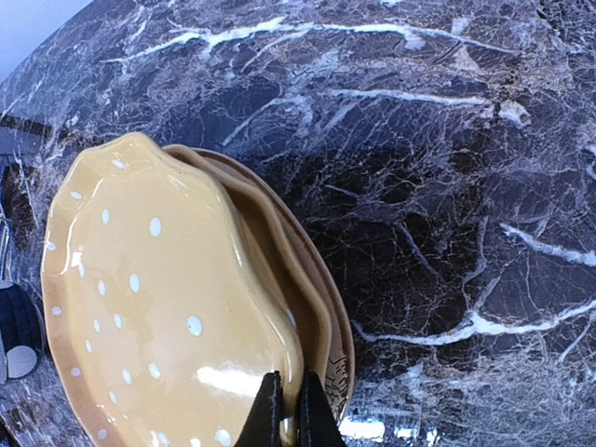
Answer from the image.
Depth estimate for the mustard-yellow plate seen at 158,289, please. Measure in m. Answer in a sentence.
From the lens, the mustard-yellow plate seen at 158,289 is about 0.128 meters away.
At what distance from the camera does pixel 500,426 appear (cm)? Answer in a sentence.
Pixel 500,426 has a depth from the camera of 11.5 centimeters.
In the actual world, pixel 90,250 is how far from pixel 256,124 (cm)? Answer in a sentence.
The straight-line distance between pixel 90,250 and pixel 256,124 is 12.0 centimeters.
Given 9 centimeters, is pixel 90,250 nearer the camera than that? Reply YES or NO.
NO
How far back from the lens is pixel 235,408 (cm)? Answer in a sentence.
From the lens, pixel 235,408 is about 11.1 centimeters away.
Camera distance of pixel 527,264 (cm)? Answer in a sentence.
Measured from the camera, pixel 527,264 is 11.8 centimeters away.
